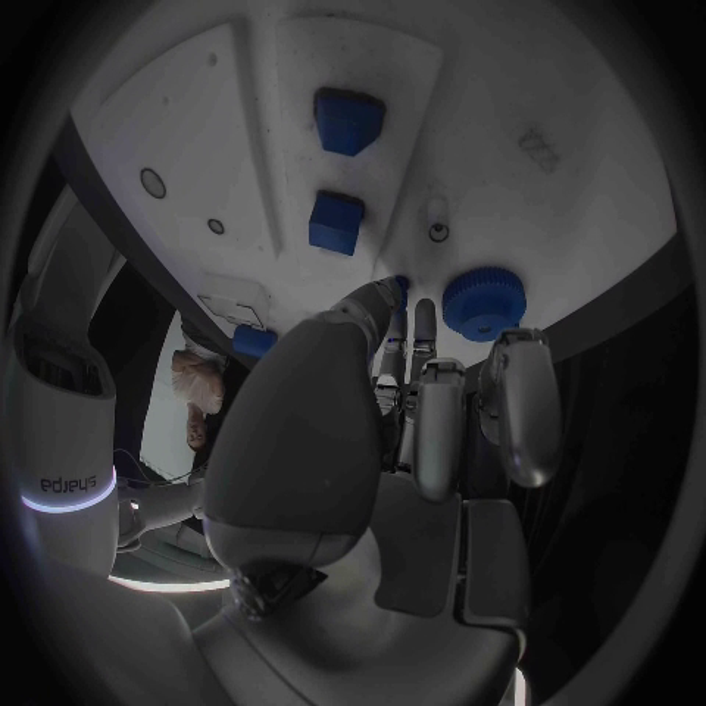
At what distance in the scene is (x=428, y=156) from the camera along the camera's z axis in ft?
0.200

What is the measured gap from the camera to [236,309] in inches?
6.73

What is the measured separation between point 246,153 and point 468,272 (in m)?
0.126

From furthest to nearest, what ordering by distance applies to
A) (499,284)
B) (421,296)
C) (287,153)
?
1. (421,296)
2. (499,284)
3. (287,153)

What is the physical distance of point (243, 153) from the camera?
0.061 m

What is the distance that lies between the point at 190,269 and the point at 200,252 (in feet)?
0.143

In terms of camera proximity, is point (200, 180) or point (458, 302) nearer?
point (200, 180)

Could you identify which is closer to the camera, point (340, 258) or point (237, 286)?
point (340, 258)

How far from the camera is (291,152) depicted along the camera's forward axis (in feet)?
0.204

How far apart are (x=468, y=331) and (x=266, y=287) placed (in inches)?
6.63

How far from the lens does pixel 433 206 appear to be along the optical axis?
76mm

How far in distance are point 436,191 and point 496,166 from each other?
2.8 cm

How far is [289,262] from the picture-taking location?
0.134 m

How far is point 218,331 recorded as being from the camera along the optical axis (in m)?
0.334

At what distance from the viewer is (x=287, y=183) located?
7.4 centimetres

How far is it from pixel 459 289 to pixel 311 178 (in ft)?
0.309

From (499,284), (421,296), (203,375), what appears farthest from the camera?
(203,375)

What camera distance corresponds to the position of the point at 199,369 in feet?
3.649

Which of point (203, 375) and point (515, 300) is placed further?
point (203, 375)

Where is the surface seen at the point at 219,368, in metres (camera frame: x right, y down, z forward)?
(-0.961, 0.078, 1.224)

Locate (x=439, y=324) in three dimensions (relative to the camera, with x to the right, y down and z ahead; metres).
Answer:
(0.071, -0.020, 0.158)

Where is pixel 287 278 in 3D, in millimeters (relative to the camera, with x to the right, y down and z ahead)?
(-55, -49, 152)
